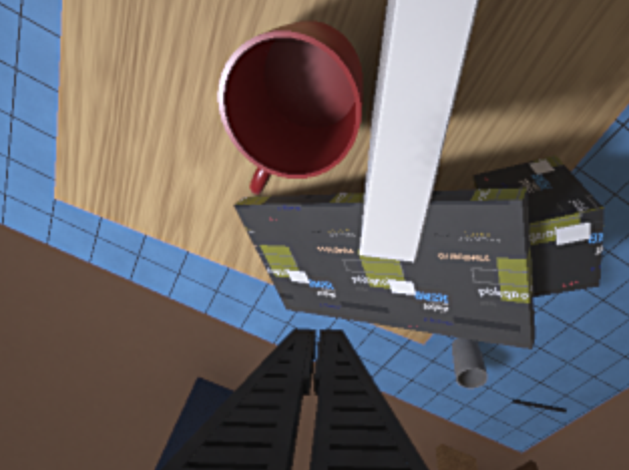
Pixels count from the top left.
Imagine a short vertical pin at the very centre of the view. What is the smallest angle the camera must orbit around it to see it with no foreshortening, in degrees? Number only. 57
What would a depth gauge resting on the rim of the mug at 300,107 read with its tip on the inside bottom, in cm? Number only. 9
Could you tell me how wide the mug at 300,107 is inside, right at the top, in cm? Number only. 8
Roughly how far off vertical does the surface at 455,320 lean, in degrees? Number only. 65
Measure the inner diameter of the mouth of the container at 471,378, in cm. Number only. 3
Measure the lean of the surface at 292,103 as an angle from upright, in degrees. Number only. 89
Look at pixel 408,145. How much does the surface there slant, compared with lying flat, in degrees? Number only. 0
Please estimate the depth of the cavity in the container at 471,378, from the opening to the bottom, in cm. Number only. 4
